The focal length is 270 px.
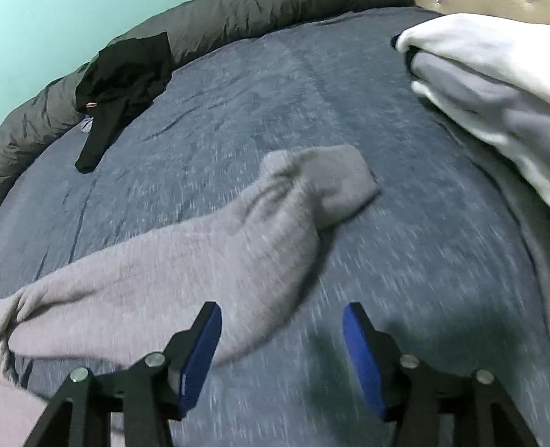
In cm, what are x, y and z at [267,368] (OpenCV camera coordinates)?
(-0.6, 10.7, 18.0)

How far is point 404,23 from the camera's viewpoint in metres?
0.45

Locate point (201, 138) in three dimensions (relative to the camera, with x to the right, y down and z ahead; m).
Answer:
(-0.111, -0.130, 0.389)

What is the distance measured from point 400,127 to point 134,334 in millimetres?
362

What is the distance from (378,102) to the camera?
0.32m

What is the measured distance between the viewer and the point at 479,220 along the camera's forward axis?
0.18m

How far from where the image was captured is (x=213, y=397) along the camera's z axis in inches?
6.97

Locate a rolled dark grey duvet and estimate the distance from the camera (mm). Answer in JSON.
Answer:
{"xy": [238, 8], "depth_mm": 563}

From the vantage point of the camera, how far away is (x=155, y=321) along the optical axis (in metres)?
0.22

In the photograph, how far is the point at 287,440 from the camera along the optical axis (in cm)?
14.2

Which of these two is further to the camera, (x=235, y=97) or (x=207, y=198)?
(x=235, y=97)

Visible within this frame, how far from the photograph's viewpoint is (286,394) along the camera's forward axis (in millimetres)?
164

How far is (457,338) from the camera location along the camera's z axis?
0.462 ft

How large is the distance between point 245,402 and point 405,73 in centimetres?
47.6

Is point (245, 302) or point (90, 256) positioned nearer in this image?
point (245, 302)

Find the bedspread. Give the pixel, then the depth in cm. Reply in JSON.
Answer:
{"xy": [415, 201], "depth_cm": 21.7}

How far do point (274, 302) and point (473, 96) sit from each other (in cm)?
21.0

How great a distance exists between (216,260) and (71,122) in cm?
86.6

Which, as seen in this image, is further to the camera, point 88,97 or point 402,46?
point 88,97

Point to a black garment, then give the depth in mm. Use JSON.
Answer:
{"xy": [120, 83], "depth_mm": 596}
